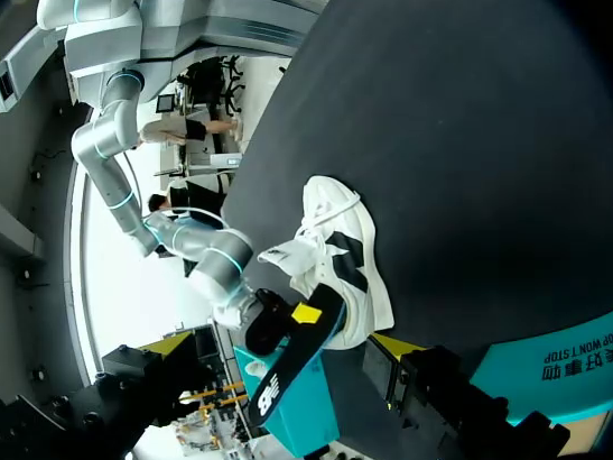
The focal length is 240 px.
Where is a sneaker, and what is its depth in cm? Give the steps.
Pixel: (330, 253)
Edges: (300, 292), (375, 234)
Apparent size = √((375 − 300)² + (292 − 234)²) = 95 px
True size ≈ 14.5 cm
Distance = focal length × true size / apparent size = 240 × 14.5 / 95 = 36.6 cm
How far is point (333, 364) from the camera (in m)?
0.492
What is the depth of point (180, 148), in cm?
317.6
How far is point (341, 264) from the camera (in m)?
0.326
